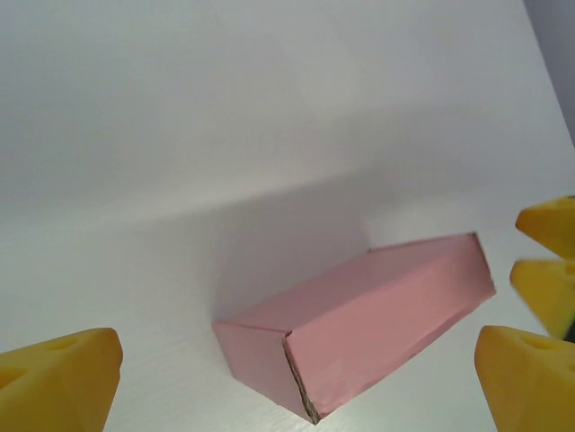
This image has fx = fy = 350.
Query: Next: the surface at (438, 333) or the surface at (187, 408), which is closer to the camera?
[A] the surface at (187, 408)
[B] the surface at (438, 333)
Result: [B]
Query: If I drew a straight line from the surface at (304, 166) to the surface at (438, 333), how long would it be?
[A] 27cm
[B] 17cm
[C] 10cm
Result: [B]
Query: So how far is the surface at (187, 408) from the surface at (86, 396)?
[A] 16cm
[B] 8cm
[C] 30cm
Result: [A]
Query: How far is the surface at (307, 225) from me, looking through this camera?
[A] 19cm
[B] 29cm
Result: [B]
